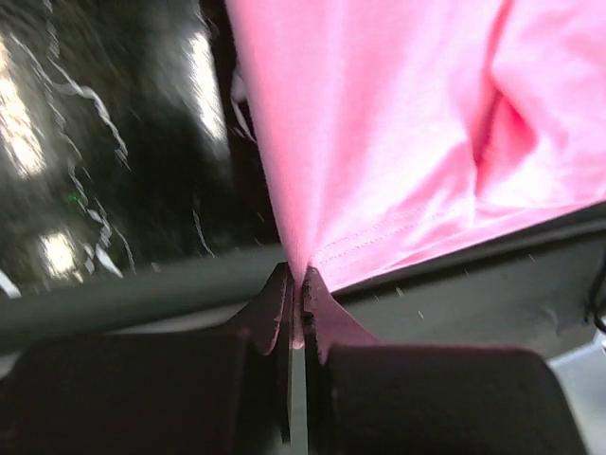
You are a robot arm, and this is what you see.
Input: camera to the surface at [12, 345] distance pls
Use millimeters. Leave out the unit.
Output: 140
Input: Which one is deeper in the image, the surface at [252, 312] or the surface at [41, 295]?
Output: surface at [41, 295]
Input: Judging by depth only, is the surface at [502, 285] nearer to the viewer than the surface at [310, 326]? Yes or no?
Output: No
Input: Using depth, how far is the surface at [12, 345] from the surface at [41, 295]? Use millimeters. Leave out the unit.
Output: 25
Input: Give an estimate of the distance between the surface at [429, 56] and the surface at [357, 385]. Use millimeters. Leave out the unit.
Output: 146
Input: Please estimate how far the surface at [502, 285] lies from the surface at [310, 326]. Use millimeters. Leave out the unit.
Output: 210
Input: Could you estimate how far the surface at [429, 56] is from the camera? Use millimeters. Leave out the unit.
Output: 143
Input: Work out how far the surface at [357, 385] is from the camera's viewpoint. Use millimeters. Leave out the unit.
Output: 31
